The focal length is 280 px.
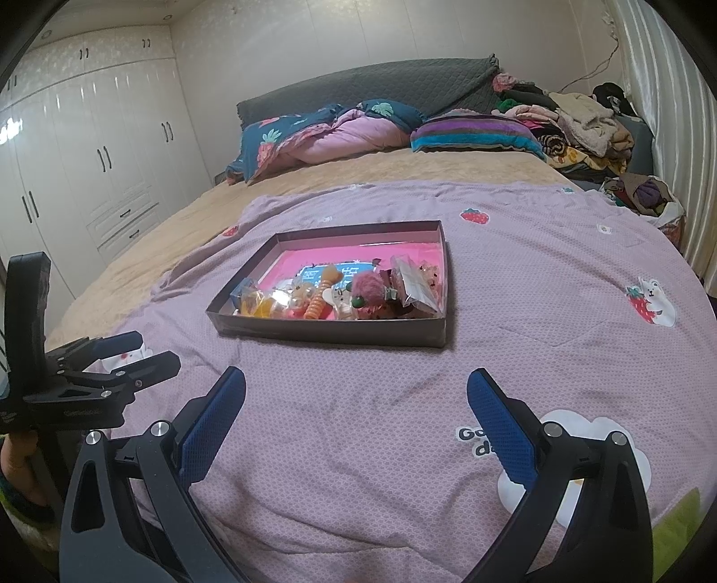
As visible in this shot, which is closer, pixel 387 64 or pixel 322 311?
pixel 322 311

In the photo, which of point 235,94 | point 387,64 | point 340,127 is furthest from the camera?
point 235,94

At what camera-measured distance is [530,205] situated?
1.593 ft

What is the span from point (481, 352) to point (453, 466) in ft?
0.39

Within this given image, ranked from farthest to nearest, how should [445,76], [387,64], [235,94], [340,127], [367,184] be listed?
[235,94] → [387,64] → [445,76] → [340,127] → [367,184]

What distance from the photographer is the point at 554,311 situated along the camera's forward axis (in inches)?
10.22

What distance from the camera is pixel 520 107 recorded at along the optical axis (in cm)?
112.9

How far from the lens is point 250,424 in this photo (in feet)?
0.76

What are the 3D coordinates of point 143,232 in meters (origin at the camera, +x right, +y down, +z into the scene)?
(-1.873, -0.543, 1.845)

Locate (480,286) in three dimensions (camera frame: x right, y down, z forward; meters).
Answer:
(0.158, -0.011, 0.326)

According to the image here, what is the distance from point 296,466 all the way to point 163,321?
1.226 ft

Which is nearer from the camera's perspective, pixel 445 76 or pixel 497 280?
pixel 497 280

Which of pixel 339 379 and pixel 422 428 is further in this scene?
pixel 339 379

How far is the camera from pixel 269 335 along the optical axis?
320 mm

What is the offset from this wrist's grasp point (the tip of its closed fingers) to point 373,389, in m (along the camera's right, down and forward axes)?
(0.015, 0.050, 0.114)

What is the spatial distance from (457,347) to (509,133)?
118.0 centimetres

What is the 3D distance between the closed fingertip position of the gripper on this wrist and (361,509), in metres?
0.12

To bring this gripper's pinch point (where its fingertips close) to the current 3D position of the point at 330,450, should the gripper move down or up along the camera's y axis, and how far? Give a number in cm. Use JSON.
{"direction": "down", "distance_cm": 9.2}

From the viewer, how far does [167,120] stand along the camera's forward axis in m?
1.84

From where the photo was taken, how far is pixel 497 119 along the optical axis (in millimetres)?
965

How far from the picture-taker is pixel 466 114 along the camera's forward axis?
103.2 cm

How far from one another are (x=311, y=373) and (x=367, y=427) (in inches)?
3.36

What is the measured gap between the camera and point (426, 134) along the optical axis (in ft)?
3.53

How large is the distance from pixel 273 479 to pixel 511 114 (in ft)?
6.08

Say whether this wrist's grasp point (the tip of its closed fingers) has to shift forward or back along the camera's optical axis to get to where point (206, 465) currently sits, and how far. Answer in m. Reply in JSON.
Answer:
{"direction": "back", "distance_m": 0.061}

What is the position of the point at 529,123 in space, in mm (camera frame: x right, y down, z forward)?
(989, -971, 1107)

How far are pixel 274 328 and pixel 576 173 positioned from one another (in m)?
1.77
